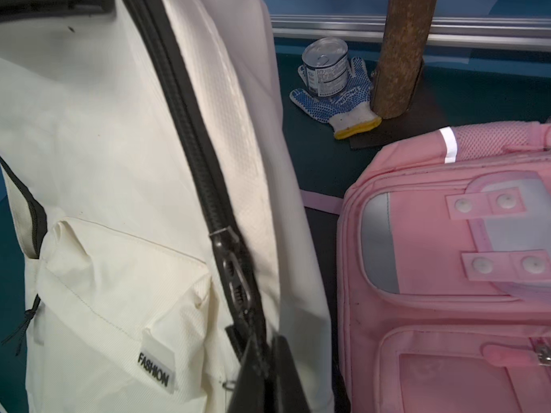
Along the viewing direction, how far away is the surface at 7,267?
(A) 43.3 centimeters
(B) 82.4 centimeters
A
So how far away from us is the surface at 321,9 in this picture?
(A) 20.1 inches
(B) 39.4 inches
A
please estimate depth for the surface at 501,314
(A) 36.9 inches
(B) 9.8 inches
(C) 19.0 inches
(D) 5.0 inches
B
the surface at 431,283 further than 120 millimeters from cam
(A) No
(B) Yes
B
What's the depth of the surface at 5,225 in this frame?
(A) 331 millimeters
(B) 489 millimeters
B
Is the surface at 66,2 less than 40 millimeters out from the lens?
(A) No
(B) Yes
A
